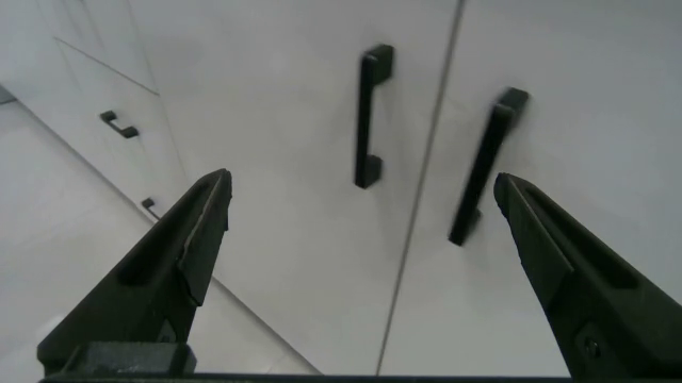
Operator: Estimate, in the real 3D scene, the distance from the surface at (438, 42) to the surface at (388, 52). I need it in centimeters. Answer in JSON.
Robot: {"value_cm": 3.2}
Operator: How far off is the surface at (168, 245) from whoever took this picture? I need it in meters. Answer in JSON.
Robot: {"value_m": 0.090}
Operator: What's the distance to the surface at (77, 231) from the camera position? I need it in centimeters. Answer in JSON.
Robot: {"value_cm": 100.4}
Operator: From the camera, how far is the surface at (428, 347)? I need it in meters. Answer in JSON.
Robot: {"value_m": 0.367}
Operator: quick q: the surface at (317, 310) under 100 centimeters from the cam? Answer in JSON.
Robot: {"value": true}
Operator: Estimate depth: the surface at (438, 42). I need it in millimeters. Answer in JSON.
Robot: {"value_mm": 202}
